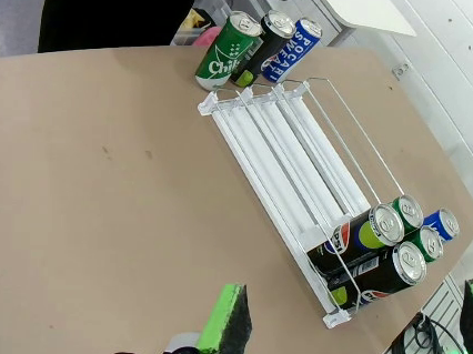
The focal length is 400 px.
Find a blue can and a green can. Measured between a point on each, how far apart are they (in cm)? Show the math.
Blue can: pixel (443, 221), depth ≈ 58.4 cm
Green can: pixel (405, 205), depth ≈ 53.6 cm
Gap across the image ≈ 8.1 cm
Depth gap = 58.4 - 53.6 = 4.8 cm
Distance = √(gap across the image² + depth gap²) = √(8.1² + 4.8²) = 9.4 cm
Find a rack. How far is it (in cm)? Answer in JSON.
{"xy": [304, 185], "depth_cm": 63.8}
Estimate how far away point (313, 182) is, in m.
0.655
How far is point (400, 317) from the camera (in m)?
0.632
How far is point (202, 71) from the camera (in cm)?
60.1
